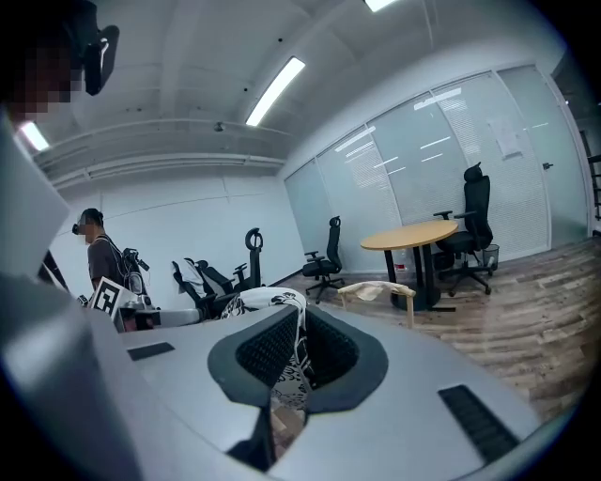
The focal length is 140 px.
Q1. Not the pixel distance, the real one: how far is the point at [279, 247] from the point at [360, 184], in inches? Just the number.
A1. 84.9

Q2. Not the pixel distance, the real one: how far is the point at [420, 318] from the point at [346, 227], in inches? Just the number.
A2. 70.9

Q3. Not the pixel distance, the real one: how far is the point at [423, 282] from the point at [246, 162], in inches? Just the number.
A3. 143.5

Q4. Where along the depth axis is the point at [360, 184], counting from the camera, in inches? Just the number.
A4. 83.6

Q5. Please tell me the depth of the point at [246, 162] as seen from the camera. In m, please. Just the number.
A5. 2.676

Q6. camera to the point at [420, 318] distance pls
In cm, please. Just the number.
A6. 97.2

